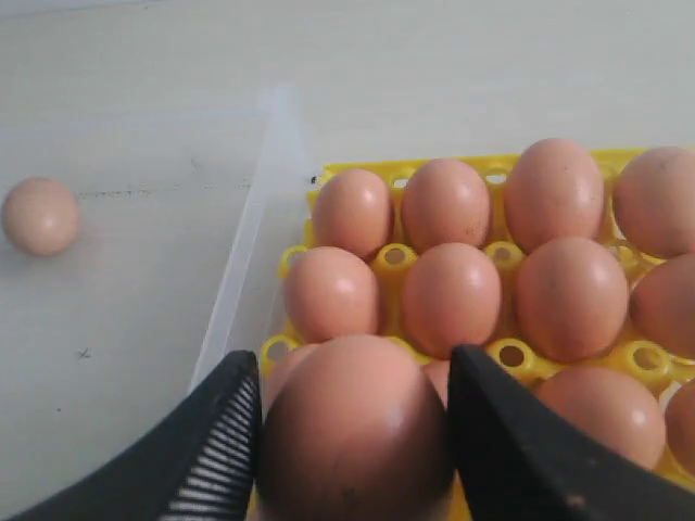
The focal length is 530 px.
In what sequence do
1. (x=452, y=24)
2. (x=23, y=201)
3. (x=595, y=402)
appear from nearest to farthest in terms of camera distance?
(x=595, y=402), (x=23, y=201), (x=452, y=24)

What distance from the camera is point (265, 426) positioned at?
0.108 m

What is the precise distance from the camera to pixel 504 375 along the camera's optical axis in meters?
0.100

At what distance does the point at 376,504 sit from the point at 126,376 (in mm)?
233

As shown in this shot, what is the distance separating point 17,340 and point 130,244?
0.083 m

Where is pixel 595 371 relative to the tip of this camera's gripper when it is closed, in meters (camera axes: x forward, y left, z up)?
(0.059, -0.081, -0.010)

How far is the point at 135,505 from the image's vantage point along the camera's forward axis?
64 millimetres

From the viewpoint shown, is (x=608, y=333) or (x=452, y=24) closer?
(x=608, y=333)

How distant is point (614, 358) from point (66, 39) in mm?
555

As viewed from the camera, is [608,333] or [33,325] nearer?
[608,333]

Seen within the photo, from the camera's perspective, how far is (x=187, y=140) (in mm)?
338

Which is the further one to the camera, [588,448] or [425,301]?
[425,301]

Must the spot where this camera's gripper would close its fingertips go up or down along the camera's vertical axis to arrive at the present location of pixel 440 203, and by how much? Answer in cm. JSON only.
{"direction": "up", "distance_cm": 5.0}

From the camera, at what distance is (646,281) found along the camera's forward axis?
211mm

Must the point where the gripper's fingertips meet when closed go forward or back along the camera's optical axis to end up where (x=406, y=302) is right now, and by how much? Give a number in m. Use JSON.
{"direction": "forward", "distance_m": 0.100}

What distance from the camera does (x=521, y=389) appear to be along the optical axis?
0.095 meters

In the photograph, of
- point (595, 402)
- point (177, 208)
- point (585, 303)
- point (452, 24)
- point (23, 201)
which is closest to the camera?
point (595, 402)

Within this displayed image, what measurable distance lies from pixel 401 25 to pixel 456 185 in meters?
0.260

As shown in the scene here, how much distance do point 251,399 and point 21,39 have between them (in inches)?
23.22

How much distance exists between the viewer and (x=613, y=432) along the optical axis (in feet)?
0.551

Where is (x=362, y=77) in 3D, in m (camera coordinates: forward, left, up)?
(0.412, -0.013, 0.125)

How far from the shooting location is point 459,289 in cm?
20.5

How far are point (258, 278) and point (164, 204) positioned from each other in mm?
141

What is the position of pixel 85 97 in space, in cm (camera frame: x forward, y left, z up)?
(46.1, 22.3, 12.2)

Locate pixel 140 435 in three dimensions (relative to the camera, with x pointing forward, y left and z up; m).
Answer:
(0.267, 0.102, -0.097)

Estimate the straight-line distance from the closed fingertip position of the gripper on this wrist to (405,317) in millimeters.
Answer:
106

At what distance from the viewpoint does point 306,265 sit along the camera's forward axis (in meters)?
0.223
